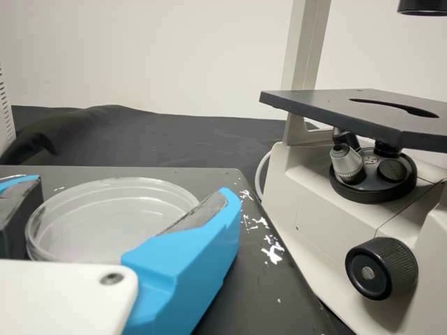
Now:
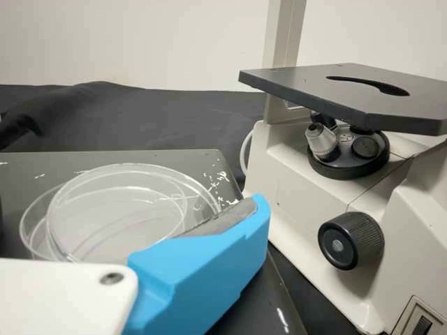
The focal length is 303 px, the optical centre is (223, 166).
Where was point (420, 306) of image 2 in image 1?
out of view
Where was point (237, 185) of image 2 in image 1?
[260, 205]
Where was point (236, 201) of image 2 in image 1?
[262, 219]
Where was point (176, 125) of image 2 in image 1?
[188, 148]
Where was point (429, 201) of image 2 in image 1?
out of view
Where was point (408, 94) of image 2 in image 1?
[437, 116]
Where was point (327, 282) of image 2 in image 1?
[353, 313]
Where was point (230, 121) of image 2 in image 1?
[242, 146]
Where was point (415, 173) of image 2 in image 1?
out of view
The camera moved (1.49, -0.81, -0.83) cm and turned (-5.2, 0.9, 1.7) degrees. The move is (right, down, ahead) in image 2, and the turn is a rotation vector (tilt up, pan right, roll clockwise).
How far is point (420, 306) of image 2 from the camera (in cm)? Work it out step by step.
Match in image 1: out of view, so can't triangulate
Depth by eye: about 22.7 cm
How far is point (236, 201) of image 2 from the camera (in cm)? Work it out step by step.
Match in image 1: (262, 219)
Lens distortion: small
Without the rotation = (262, 219) rotated by (5.2, -0.9, -1.7) degrees = (258, 190)
Shift in x = 258 - 236 = 22 px
Pixels from centre = 258 - 223 = 35 px
Depth = (focal length * move right - pixels from centre * move ahead) / shift = (303 * 1.49 - 35 * (-0.83)) / 22 = (451.47 - (-29.05)) / 22 = 480.52 / 22 = 21.8 cm
